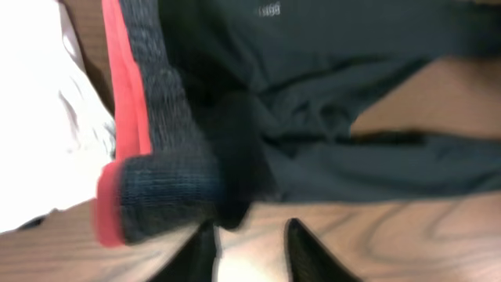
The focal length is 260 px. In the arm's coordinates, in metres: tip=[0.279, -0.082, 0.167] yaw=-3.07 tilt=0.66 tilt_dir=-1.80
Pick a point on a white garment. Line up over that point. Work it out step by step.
White garment: at (56, 121)
Going straight down, the gripper lands at: (211, 200)
Error right in the image ≈ -0.130 m
Error up in the image ≈ 0.064 m
Image right, in the arm's axes = (cos(yaw), sin(yaw)) = (cos(-3.07), sin(-3.07)) = (-0.997, -0.072)
Image up, in the arm's axes = (-sin(yaw), cos(yaw)) = (0.072, -0.997)
Move = error right * image right + error up * image up = -0.130 * (-0.997, -0.072) + 0.064 * (0.072, -0.997) = (0.134, -0.054) m
Goal = tip + move = (0.279, -0.082) + (0.134, -0.054) = (0.413, -0.136) m
Distance to move = sqrt(0.134^2 + (-0.054)^2) = 0.144 m
Already lined up (within 0.02 m)? 0.144 >= 0.02, so no
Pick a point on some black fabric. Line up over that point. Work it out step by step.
Black fabric: at (314, 58)
Going straight down, the gripper lands at: (211, 200)
Error right in the image ≈ 0.115 m
Error up in the image ≈ 0.167 m
Image right, in the arm's axes = (cos(yaw), sin(yaw)) = (cos(-3.07), sin(-3.07)) = (-0.997, -0.072)
Image up, in the arm's axes = (-sin(yaw), cos(yaw)) = (0.072, -0.997)
Move = error right * image right + error up * image up = 0.115 * (-0.997, -0.072) + 0.167 * (0.072, -0.997) = (-0.103, -0.175) m
Goal = tip + move = (0.279, -0.082) + (-0.103, -0.175) = (0.176, -0.257) m
Distance to move = sqrt((-0.103)^2 + (-0.175)^2) = 0.203 m
Already lined up (within 0.02 m)? 0.203 >= 0.02, so no
